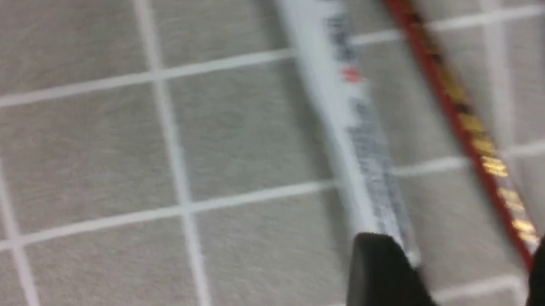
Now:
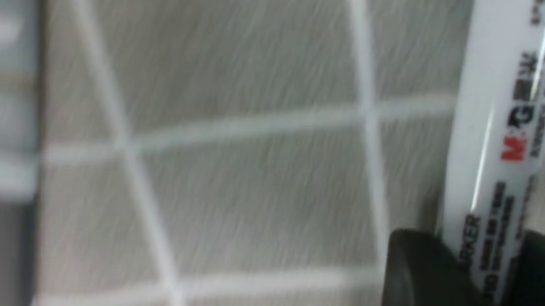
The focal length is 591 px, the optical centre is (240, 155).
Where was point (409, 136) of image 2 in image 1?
[215, 227]
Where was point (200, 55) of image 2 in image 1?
[71, 175]
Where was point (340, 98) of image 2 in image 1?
[168, 202]
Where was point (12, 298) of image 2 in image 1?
out of view
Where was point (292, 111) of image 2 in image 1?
[136, 212]
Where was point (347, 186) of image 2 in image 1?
[177, 265]
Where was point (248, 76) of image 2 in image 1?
[104, 189]
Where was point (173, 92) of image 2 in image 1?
[51, 201]
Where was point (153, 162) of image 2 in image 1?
[34, 254]
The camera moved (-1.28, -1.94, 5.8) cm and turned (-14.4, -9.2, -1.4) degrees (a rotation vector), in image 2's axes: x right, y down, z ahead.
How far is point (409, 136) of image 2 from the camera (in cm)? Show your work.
Match in image 1: (215, 227)
Lens distortion: small
With the camera's turn undone = (215, 227) rotated by (14.4, 9.2, 1.4) degrees = (311, 78)
Disparity in x = 311 - 409 = -98 px
Pixels from centre = 311 - 240 = 71 px
Depth = (focal length · move right - pixels from centre · move ahead) / disparity = (591 · (-1.28) - 71 · 5.8) / (-98) = (-756.48 - 411.8) / (-98) = -1168.28 / (-98) = 11.9 cm
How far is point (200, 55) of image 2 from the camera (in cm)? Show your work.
Match in image 1: (71, 175)
Lens distortion: small
With the camera's turn undone = (71, 175) rotated by (14.4, 9.2, 1.4) degrees = (169, 23)
Disparity in y = 23 - 55 = -32 px
Pixels from centre = 23 - 155 = -132 px
Depth = (focal length · move down - pixels from centre · move ahead) / disparity = (591 · (-1.94) - (-132) · 5.8) / (-32) = (-1146.54 - (-765.6)) / (-32) = -380.94 / (-32) = 11.9 cm
